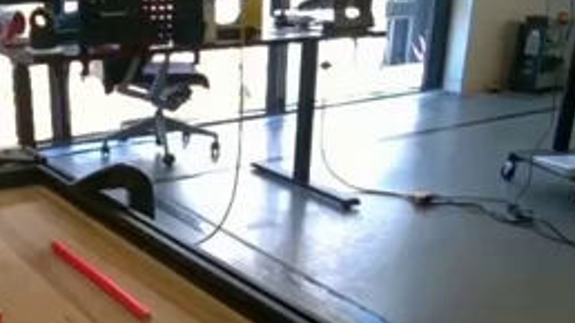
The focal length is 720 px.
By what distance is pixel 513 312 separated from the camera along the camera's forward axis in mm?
2488

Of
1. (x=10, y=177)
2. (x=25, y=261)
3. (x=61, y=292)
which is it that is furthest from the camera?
(x=10, y=177)

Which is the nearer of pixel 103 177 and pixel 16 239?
pixel 16 239

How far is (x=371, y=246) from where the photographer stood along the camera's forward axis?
9.708ft

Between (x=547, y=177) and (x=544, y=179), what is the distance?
4.9cm

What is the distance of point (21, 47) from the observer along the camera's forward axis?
8.252 feet

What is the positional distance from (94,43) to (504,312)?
1.63m

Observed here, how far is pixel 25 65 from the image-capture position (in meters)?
2.51

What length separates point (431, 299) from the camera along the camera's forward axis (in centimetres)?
253.4

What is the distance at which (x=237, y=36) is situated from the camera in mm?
2908

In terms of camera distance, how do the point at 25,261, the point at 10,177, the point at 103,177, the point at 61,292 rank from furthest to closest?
the point at 10,177 → the point at 103,177 → the point at 25,261 → the point at 61,292

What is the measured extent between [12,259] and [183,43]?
2.18 m

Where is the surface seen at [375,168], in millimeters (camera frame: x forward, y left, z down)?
(3982, -444, 45)

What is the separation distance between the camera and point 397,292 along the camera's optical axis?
257.2cm

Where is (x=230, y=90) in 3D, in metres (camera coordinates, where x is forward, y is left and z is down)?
(4.496, 0.360, -0.428)

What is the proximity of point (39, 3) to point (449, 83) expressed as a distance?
324.0 centimetres

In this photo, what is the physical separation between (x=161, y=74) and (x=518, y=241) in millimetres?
1967

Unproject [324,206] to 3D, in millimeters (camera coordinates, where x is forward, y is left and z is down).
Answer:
(3362, -154, 207)

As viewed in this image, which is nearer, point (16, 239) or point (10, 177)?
point (16, 239)

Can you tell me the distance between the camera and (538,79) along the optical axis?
19.298 ft

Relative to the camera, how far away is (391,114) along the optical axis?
5.18 meters

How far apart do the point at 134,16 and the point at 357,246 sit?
1237 mm

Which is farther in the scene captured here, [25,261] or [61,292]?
[25,261]
